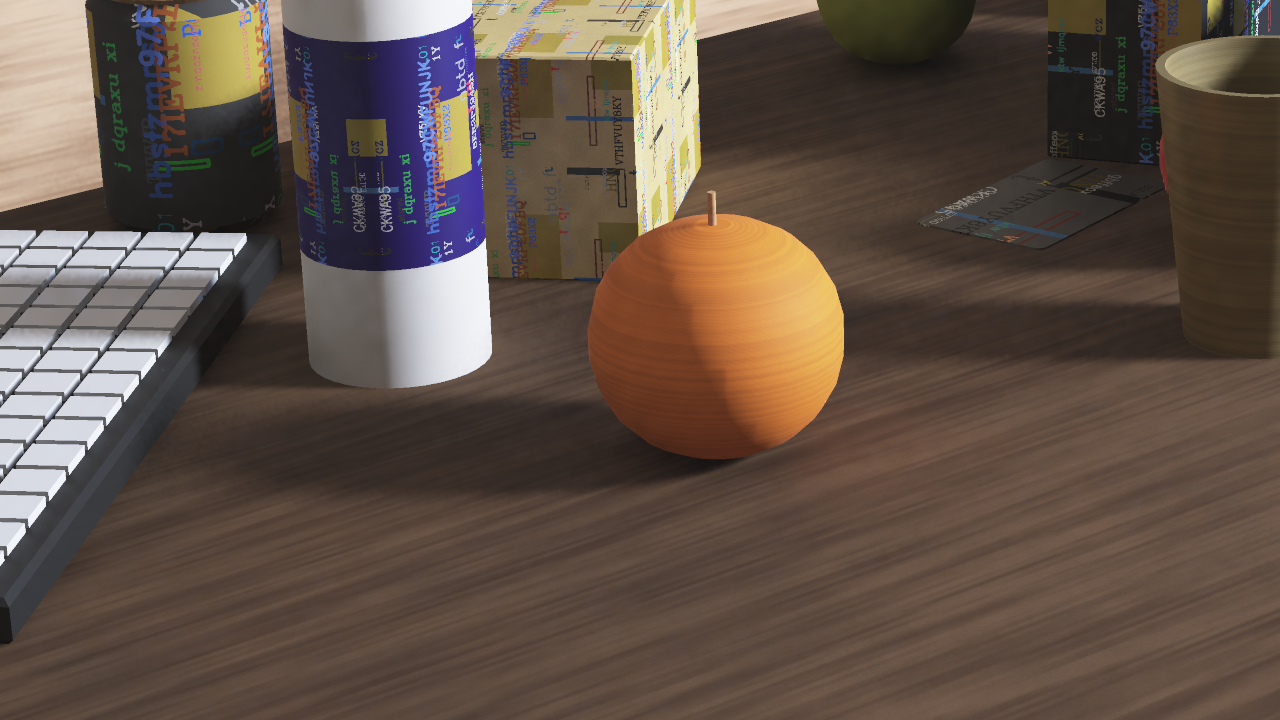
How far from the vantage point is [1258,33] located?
4.495 ft

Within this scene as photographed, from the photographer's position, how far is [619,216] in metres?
1.201

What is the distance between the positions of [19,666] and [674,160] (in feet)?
1.305

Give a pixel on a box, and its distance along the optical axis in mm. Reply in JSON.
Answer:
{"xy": [582, 128], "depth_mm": 1191}

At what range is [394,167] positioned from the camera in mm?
1099

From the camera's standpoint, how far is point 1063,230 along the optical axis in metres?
1.239

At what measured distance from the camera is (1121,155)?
130.7cm

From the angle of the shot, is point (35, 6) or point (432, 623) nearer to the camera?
point (432, 623)

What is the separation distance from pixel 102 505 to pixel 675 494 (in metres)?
0.168

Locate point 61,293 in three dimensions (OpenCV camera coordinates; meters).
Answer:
(-0.192, -0.022, 1.171)

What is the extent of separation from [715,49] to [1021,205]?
24.1 centimetres

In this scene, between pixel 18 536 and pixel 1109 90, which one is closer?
pixel 18 536

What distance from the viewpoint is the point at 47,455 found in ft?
3.413

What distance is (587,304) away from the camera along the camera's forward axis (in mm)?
1191

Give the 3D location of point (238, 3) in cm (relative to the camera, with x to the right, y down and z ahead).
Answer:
(-14.2, -12.6, 124.5)

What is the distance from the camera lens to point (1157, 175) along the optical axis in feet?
4.245

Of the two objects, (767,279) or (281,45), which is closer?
(767,279)

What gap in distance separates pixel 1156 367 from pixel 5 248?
398 millimetres
